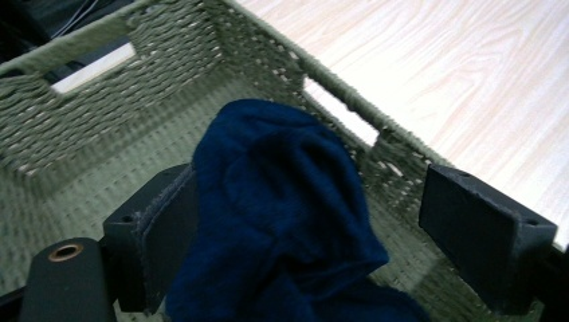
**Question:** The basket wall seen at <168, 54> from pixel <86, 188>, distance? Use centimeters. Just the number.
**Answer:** 16.6

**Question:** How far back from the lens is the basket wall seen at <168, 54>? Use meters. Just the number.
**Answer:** 0.313

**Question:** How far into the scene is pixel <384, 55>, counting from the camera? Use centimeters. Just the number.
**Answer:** 37.8

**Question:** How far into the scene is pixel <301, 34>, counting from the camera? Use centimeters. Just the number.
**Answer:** 40.1

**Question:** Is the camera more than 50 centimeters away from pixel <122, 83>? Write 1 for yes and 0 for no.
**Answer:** 0

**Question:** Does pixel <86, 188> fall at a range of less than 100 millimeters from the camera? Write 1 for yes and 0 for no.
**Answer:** 0

